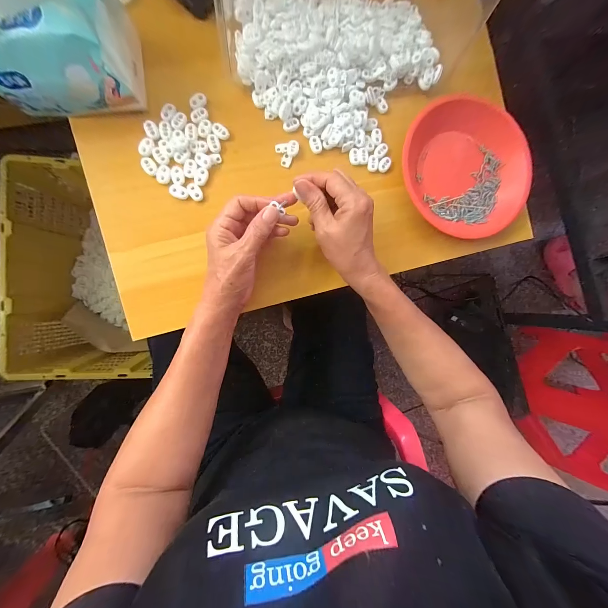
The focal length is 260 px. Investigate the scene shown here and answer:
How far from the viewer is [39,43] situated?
0.814 feet

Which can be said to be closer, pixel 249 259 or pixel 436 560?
pixel 436 560

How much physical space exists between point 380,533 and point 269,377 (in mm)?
708

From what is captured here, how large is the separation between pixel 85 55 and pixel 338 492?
479 mm

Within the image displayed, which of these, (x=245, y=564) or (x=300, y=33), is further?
(x=300, y=33)

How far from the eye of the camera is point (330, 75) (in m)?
0.338

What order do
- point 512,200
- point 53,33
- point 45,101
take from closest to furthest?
point 53,33, point 45,101, point 512,200

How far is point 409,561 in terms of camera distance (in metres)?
0.176

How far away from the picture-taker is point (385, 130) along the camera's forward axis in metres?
0.380

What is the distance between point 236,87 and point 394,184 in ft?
0.802

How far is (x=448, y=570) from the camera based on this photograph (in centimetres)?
16.7

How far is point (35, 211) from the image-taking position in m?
0.616

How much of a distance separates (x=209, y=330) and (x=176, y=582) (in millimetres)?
196

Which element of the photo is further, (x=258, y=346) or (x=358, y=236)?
(x=258, y=346)

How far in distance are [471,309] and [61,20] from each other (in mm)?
721

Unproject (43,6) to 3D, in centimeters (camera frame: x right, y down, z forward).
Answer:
(-23.8, -27.2, 23.9)

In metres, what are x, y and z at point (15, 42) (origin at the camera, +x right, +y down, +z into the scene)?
(-0.271, -0.246, 0.246)

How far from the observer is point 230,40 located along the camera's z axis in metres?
0.322

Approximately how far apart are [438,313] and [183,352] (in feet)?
1.738

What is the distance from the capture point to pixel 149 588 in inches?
6.74

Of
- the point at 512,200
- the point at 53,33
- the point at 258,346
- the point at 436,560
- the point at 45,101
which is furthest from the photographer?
the point at 258,346

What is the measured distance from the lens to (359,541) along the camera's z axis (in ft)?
0.597

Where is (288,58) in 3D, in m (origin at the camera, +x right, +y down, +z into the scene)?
(-0.020, -0.308, 0.329)
